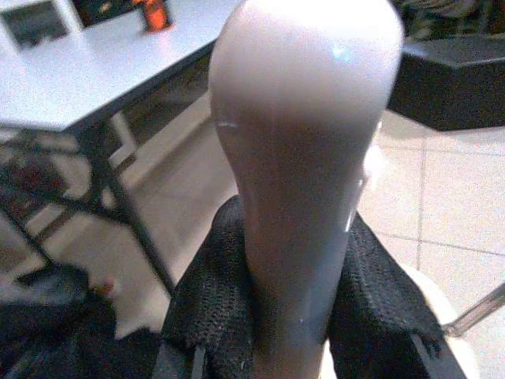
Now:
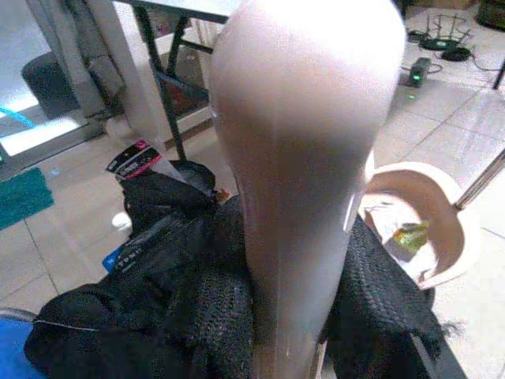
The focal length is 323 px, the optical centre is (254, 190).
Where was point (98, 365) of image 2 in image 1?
out of view
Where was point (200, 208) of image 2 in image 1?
[70, 323]
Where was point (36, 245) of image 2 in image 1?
out of view
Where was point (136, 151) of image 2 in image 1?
out of view
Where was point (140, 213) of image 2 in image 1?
out of view
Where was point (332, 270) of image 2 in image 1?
on the gripper
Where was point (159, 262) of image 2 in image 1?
out of view
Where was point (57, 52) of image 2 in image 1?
out of view
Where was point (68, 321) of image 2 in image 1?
out of view
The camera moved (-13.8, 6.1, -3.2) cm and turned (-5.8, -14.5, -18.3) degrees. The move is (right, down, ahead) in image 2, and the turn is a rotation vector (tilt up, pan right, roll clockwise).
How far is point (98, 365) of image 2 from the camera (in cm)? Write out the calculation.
Same point in image 1: out of view, so can't triangulate
Estimated depth ≈ 49.9 cm
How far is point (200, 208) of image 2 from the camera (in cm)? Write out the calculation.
Same point in image 1: (70, 323)
Lens distortion: small
With the camera's turn undone = (70, 323) rotated by (5.8, 14.5, 18.3) degrees = (146, 231)
Disparity in x = 146 - 200 = -54 px
Pixels from centre = 146 - 254 = -108 px
Depth = (focal length × move right - pixels from centre × move ahead) / disparity = (323 × (-13.8) - (-108) × (-3.2)) / (-54) = (-4457.4 - 345.6) / (-54) = -4803 / (-54) = 88.9 cm
